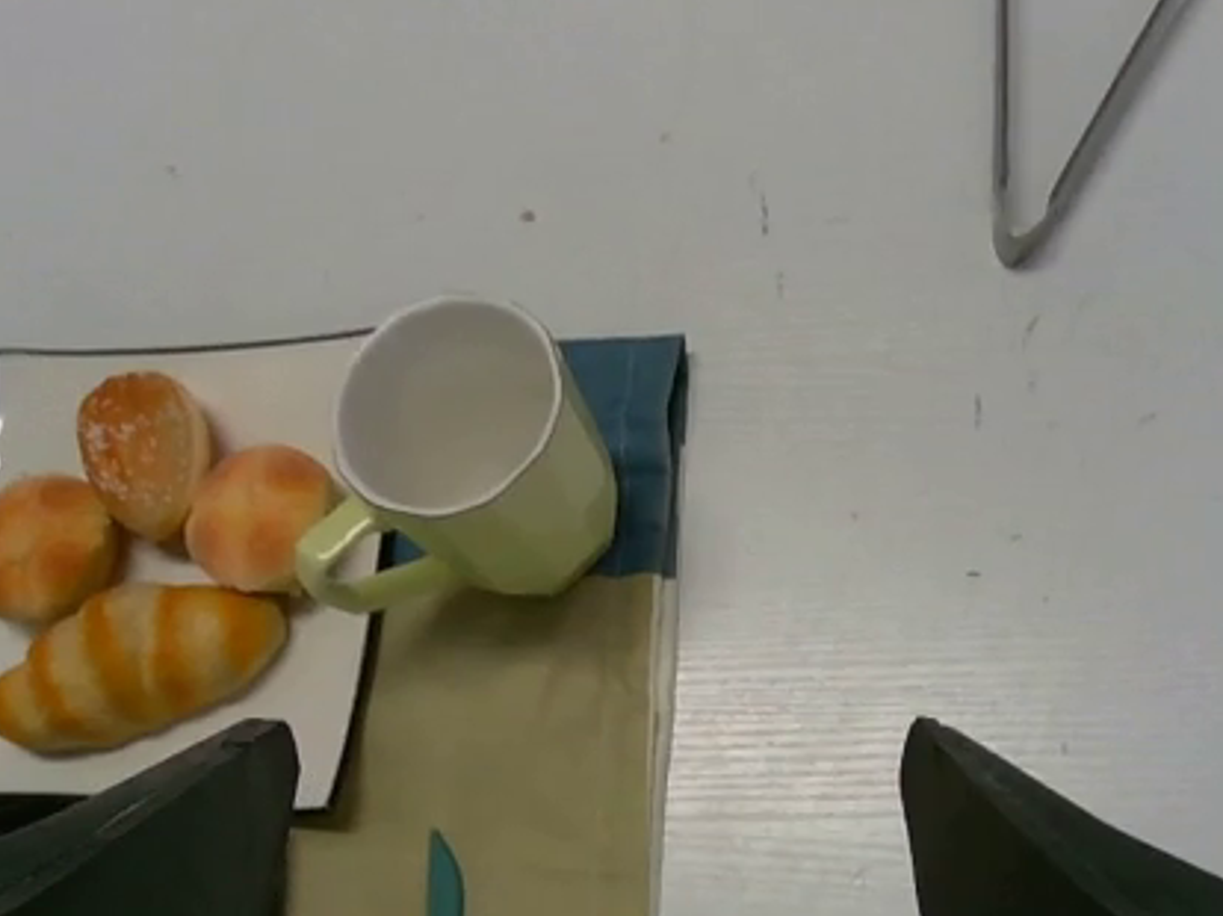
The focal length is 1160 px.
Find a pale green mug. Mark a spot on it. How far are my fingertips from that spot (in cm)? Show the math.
Where the fingertips would meet: at (595, 746), depth: about 14.9 cm
Pale green mug: at (471, 450), depth: about 43.3 cm
Forward = object depth - fingertip depth = 43.3 - 14.9 = 28.4 cm
Right of the fingertips: about -5.9 cm
Down from the fingertips: about -7.9 cm
Total distance = sqrt(forward^2 + right^2 + down^2) = sqrt(28.4^2 + (-5.9)^2 + (-7.9)^2) = 30.1 cm
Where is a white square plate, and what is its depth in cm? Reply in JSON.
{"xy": [261, 391], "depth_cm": 52.3}
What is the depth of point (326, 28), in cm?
60.5
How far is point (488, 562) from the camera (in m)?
0.418
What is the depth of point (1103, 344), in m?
0.455
